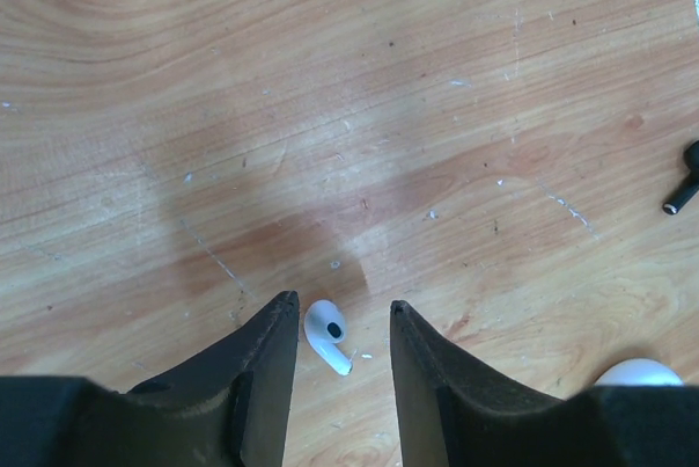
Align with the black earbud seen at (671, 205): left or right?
The black earbud seen at (671, 205)? right.

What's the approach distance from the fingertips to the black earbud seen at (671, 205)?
Roughly 0.06m.

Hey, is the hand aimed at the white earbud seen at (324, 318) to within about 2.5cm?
yes

